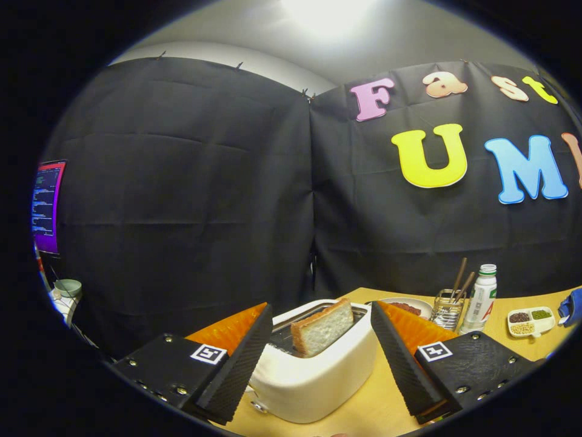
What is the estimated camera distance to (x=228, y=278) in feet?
2.368

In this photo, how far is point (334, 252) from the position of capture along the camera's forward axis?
3.065ft

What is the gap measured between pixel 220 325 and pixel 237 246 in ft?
2.245

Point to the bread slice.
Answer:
(323,328)

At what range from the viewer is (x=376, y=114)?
83.6cm

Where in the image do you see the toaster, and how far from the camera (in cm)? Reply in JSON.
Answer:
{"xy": [318, 370], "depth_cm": 11.2}

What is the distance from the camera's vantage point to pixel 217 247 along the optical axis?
2.348 feet

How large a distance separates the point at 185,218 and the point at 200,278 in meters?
0.256

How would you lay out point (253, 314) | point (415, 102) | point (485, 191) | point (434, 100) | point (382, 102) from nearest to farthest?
point (253, 314) → point (485, 191) → point (434, 100) → point (415, 102) → point (382, 102)

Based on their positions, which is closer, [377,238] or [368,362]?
[368,362]

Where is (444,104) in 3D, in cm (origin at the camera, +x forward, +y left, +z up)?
(54.8, -66.3, 63.1)

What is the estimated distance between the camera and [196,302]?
634 millimetres

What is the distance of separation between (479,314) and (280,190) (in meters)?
0.904

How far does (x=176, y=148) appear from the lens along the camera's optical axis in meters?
0.650

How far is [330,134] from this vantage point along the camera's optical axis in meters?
1.026

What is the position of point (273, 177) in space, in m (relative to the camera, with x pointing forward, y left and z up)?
(0.908, 0.087, 0.218)

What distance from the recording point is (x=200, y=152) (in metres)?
0.714

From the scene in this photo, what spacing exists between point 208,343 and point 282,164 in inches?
37.52

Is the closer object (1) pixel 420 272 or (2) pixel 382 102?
(1) pixel 420 272
